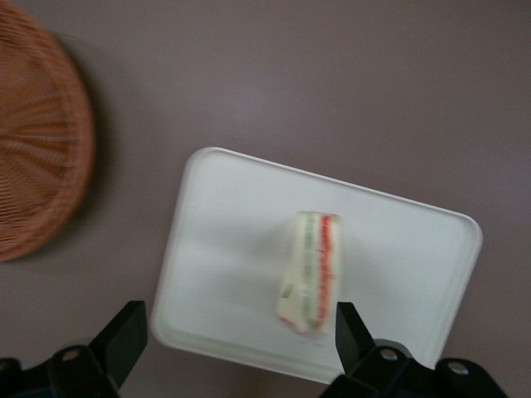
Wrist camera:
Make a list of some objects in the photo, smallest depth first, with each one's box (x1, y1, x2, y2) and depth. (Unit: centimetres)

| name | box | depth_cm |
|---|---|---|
| brown wicker basket | [0, 0, 95, 261] | 37.7 |
| wrapped sandwich | [276, 211, 341, 336] | 40.1 |
| white plastic tray | [152, 148, 481, 382] | 41.3 |

